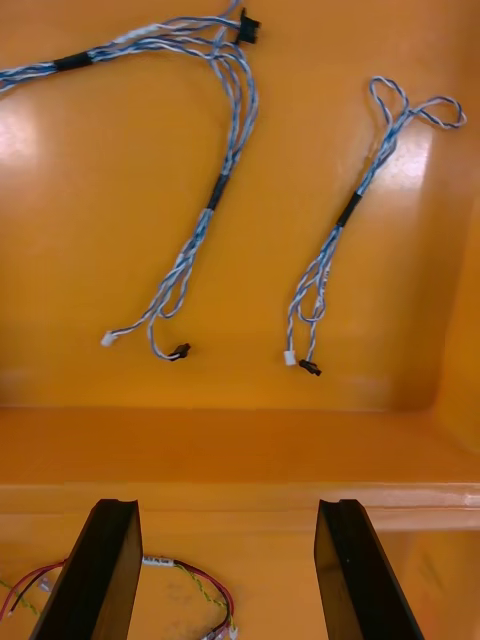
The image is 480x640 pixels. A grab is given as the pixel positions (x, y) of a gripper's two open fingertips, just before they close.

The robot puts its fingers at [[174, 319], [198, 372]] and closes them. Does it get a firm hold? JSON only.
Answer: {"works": true}

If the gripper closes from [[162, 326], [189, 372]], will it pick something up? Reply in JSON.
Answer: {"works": true}

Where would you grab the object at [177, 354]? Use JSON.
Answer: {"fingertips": [[164, 330], [184, 372]]}

